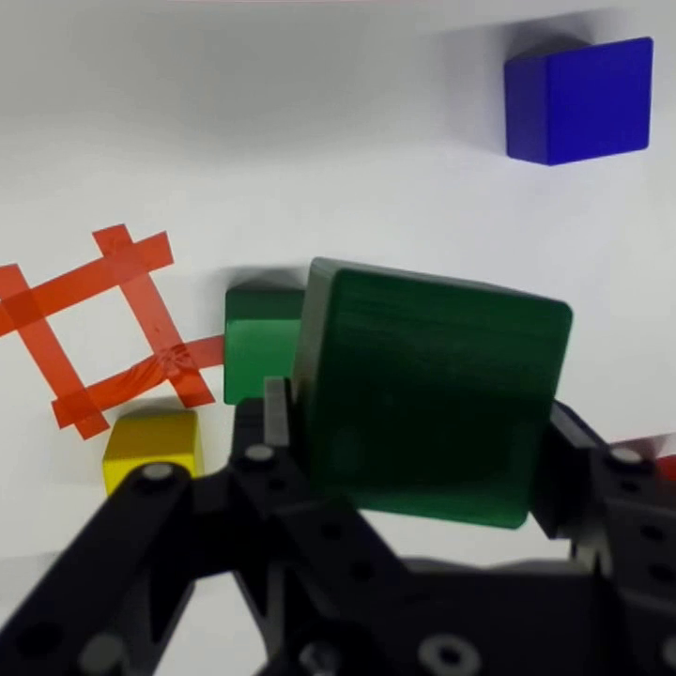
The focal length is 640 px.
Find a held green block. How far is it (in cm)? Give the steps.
Location: (435, 394)
Opposite edges: (406, 515), (442, 278)
Span in the image = sqrt((442 - 406)**2 + (515 - 278)**2) = 240 px
True span ~ 5.2 cm
Distance from the camera = focal length * true span / span in the image = 640 * 5.2 / 240 = 13.9 cm
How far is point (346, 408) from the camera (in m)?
0.136
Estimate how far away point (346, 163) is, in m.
0.344
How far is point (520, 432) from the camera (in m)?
0.137
